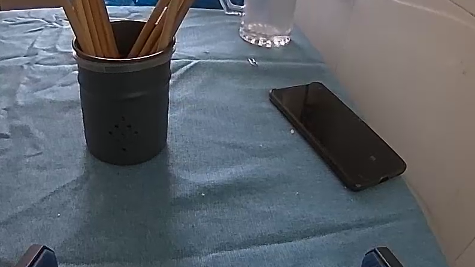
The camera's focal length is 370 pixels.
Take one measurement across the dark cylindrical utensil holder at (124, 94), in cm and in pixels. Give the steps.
True size ≈ 7.1 cm
Edge pixels: (80, 102), (168, 104)
Apparent size = sqrt((168 - 80)^2 + (104 - 102)^2) = 88 px
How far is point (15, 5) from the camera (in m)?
1.397
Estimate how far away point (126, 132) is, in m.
0.286
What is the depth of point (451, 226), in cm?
38.5
